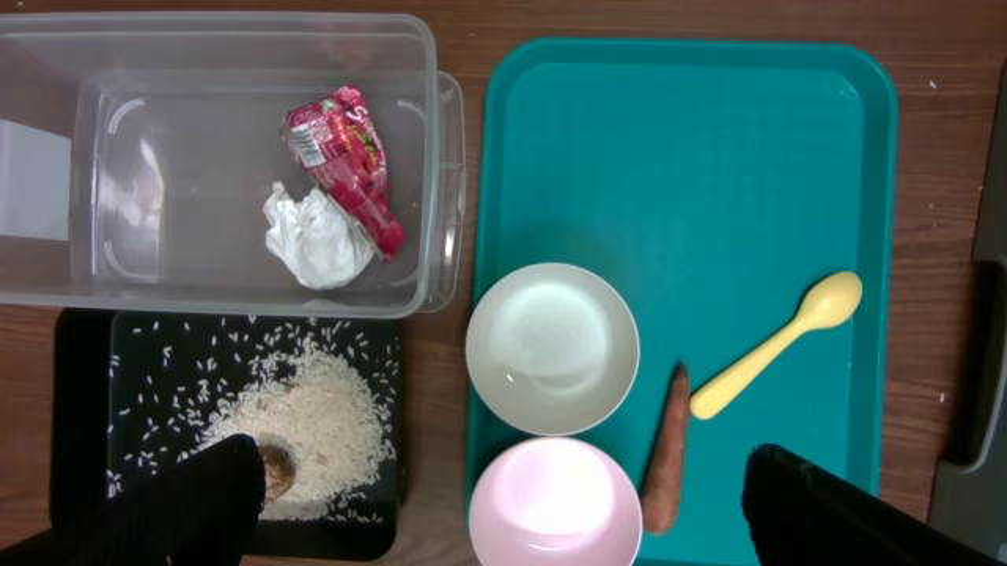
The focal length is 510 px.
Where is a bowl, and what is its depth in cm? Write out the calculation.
Position in the image: (554, 338)
Endpoints: (466, 349), (639, 349)
Size in pixels = 639 - 466 = 173 px
Actual size ≈ 12.6 cm
Distance = focal length · actual size / size in pixels = 510 · 12.6 / 173 = 37.1 cm
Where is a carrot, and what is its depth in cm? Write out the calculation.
Position in the image: (663, 488)
Endpoints: (654, 534), (687, 369)
Size in pixels = √((687 - 654)² + (534 - 369)²) = 168 px
Actual size ≈ 12.4 cm
Distance = focal length · actual size / size in pixels = 510 · 12.4 / 168 = 37.6 cm
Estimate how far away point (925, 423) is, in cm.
38.6
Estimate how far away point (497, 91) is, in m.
0.40
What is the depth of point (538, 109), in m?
0.40
